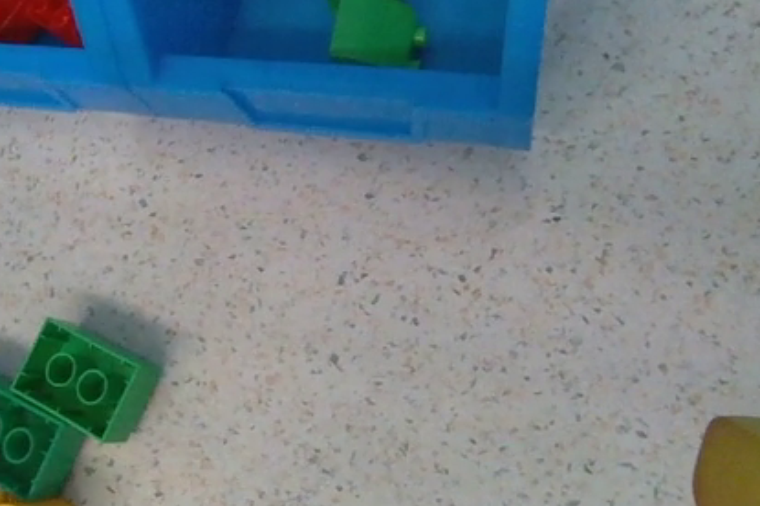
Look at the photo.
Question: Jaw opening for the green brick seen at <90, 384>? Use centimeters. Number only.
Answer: 3.3

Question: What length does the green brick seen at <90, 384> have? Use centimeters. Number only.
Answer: 5.2

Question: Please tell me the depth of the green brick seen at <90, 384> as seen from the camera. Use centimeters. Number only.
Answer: 28.2

